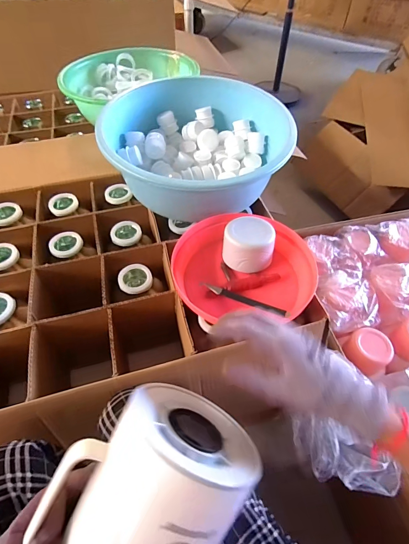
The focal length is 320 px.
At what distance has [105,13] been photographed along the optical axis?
1.029 m

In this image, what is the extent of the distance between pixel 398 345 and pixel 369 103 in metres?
1.092

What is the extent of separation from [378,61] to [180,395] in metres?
2.634

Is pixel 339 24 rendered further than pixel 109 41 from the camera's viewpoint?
Yes

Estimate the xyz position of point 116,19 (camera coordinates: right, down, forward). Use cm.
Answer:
(-28.3, -81.4, 104.1)

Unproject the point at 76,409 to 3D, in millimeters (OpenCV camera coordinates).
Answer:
(-197, 212, 498)

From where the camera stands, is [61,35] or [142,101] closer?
[142,101]

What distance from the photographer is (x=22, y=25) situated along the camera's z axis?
1000 mm

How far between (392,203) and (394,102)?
0.504m

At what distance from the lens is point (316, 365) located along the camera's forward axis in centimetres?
29.6

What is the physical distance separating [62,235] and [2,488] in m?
0.403

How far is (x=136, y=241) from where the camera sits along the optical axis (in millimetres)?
636

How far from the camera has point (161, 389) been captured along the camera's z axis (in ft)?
1.084

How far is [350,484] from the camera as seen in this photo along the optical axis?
492mm

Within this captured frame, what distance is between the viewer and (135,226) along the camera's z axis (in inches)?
25.16

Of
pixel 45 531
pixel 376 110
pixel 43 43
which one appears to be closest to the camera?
pixel 45 531

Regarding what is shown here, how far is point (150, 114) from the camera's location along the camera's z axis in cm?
71.1

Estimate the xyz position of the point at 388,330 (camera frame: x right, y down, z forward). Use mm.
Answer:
(419, 134, 739)

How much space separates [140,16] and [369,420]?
1.259 metres

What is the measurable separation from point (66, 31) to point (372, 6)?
1945 mm

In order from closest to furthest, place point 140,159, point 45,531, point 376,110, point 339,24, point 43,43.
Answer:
point 45,531 < point 140,159 < point 43,43 < point 376,110 < point 339,24

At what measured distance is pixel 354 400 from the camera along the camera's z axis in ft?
0.935

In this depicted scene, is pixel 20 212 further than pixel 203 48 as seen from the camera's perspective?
No
